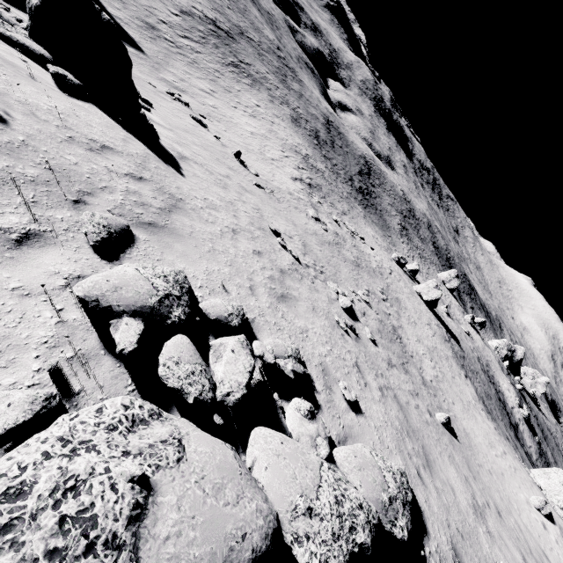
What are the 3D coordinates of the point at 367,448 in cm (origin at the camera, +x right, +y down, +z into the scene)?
(161, 312, 527)

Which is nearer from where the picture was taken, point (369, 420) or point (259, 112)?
point (369, 420)

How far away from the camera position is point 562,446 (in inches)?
3123

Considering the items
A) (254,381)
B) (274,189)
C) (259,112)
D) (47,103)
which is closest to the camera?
(254,381)

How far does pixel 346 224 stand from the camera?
3266cm

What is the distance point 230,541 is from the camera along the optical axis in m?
2.50

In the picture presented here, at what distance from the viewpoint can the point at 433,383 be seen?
15.4m

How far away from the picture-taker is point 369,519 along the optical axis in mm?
3635

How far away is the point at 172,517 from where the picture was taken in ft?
7.72

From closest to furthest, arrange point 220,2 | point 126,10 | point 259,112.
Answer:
point 126,10
point 259,112
point 220,2

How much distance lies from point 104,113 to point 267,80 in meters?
50.2

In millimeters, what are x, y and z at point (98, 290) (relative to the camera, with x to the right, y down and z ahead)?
(-2415, 122, 3725)

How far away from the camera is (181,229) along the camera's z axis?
7062 mm

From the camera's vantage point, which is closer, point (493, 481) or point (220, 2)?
point (493, 481)

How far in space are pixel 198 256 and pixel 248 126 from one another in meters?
28.8

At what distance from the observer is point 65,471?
2170 mm

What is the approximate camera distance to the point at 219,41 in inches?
1674

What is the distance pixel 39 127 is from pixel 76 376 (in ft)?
18.7

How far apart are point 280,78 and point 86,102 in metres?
57.8

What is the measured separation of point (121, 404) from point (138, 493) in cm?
88

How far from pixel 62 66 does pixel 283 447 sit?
1278 centimetres

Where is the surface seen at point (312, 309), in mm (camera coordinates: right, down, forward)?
(1057, 938, 9531)

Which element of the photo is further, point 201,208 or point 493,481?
point 493,481
